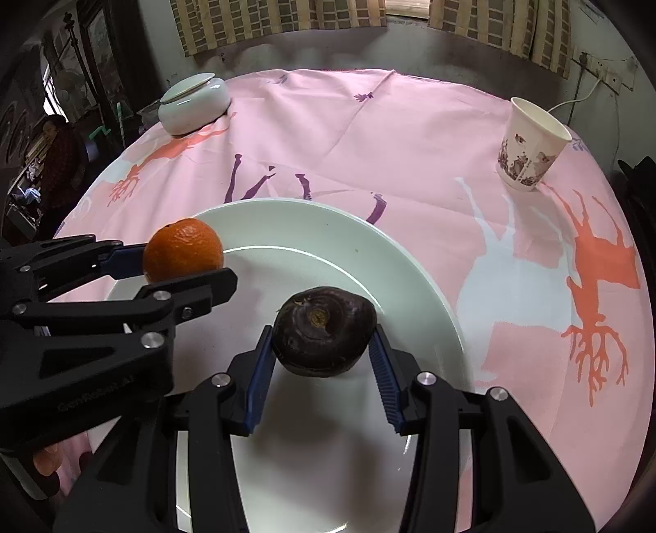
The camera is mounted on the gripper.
[request] Estimate the distance from the camera to the dark purple fruit at pixel (324, 330). Report lengths in m.
[reply] 0.106 m
[request] Tell me if the surface at (475, 124) is farther away than the surface at (374, 403). Reply YES or NO.
[reply] YES
[request] Depth to the surface at (162, 269), please. Report lengths in m.
[reply] 0.109 m
[request] How far from the camera would you say the surface at (297, 404) is (m)?
[reply] 0.126 m
[request] What depth does the camera see the surface at (280, 79) at (m)?
[reply] 0.411 m
[request] What is the Euclidean distance between the dark purple fruit at pixel (324, 330) and the surface at (374, 403) (m)?
[reply] 0.055 m
